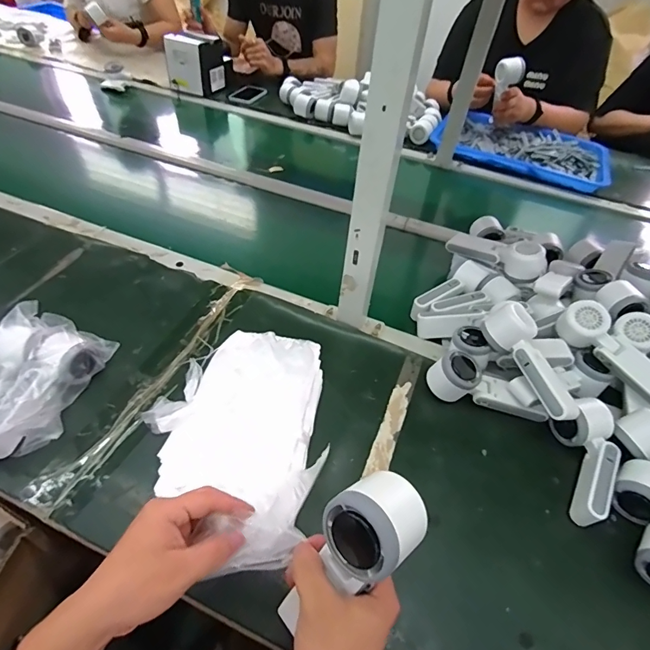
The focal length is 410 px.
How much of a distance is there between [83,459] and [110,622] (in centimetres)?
24.7

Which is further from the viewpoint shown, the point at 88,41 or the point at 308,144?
the point at 88,41

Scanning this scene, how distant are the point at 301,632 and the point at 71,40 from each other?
2.046 metres

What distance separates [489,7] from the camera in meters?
0.872

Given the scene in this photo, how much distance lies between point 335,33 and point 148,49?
0.705 metres

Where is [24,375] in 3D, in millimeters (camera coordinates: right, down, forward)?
(-372, 62, 513)

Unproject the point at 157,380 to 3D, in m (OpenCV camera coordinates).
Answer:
(-0.231, 0.076, 0.570)

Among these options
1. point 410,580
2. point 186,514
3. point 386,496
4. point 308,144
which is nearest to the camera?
point 386,496

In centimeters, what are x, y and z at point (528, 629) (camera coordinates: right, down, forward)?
(20.4, 30.5, 41.4)

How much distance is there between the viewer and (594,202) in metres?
1.059

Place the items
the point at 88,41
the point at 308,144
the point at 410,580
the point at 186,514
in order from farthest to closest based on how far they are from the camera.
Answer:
the point at 88,41, the point at 308,144, the point at 410,580, the point at 186,514

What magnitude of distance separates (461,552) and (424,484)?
7.9cm

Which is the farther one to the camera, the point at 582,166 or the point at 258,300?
the point at 582,166

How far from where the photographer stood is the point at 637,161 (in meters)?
1.233

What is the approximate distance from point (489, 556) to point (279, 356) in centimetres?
34.3

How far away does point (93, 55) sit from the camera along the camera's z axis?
158.5 cm

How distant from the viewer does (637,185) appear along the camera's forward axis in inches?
47.75

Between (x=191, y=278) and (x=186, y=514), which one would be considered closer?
(x=186, y=514)

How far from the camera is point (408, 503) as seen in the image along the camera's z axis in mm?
298

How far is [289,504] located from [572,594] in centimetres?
32.4

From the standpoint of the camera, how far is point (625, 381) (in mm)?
566

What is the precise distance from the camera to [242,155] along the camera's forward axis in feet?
6.759

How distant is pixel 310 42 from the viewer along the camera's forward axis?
61.29 inches
